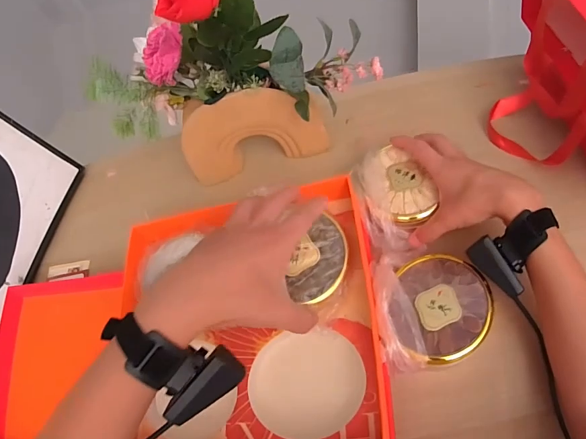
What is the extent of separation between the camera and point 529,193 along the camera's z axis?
0.354 metres

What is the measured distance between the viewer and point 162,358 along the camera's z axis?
24.8cm

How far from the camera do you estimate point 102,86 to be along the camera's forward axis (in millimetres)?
475

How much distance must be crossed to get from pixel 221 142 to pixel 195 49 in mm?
145

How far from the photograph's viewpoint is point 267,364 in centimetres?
39.7

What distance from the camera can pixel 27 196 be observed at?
64.0 cm

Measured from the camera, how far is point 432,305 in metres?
0.389

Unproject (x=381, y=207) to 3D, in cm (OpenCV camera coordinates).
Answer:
(10.1, -1.3, 46.2)

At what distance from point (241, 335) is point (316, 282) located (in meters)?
0.102

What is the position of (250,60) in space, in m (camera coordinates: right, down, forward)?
(-0.045, -0.175, 0.430)

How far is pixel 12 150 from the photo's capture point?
628 millimetres

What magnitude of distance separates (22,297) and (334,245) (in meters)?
0.520

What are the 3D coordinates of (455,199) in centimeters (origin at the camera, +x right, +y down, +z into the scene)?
(16.8, -2.0, 40.4)

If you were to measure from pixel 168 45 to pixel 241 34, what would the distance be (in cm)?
8.3

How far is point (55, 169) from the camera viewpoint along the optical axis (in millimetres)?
680

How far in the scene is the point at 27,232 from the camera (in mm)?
638
